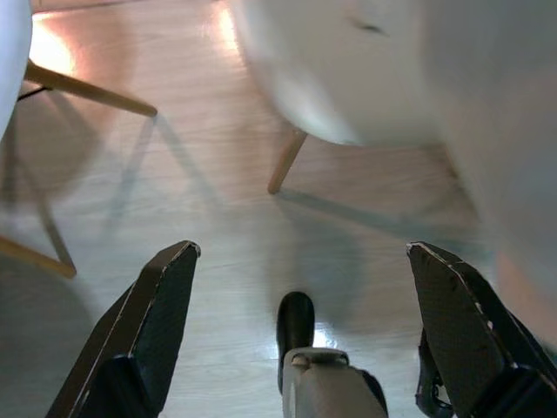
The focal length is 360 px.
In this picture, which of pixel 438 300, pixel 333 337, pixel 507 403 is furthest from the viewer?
pixel 333 337

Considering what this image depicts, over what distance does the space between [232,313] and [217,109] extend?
391 millimetres

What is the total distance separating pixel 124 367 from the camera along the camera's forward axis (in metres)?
0.067

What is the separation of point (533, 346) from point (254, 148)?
625mm

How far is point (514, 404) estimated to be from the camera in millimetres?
68

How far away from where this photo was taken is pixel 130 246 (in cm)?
65.0

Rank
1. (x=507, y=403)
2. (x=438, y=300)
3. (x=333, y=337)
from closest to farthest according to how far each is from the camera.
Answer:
(x=507, y=403), (x=438, y=300), (x=333, y=337)

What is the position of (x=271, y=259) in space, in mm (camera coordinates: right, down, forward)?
(-19, 90, 635)

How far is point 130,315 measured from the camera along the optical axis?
73mm

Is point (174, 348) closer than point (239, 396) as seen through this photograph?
Yes

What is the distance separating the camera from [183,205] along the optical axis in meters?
0.655

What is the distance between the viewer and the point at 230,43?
28.30 inches

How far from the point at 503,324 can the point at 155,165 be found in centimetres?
67.4

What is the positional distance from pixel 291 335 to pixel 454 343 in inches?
21.76

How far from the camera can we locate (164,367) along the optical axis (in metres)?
0.080

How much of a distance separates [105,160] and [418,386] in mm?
687

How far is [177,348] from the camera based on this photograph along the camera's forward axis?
0.296 ft

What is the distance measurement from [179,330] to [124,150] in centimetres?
66.0

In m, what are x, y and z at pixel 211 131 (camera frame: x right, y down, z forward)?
(-0.137, -0.148, 0.688)

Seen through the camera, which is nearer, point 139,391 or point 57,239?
point 139,391

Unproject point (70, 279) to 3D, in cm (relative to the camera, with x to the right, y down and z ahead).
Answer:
(-38.8, 13.2, 64.9)

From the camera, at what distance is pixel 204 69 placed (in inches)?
28.49
